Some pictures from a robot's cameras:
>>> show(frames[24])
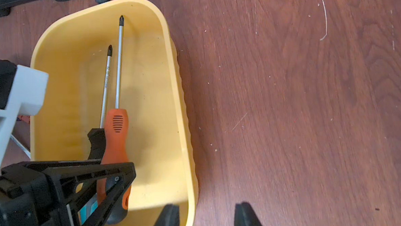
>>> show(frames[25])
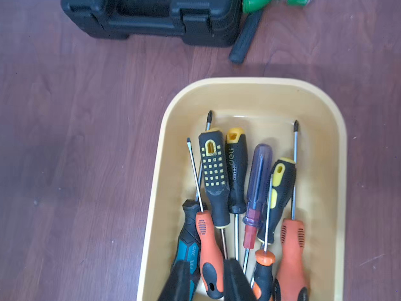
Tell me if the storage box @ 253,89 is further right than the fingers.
Yes.
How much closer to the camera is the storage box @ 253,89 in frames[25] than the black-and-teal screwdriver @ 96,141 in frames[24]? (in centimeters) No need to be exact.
5 centimeters.
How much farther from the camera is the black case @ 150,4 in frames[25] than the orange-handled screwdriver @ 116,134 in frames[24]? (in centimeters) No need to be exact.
4 centimeters.
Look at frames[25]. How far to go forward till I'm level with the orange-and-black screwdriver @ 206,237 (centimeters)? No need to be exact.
About 10 centimeters.
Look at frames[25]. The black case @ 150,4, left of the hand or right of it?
Left.
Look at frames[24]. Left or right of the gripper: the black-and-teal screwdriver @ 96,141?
Left.
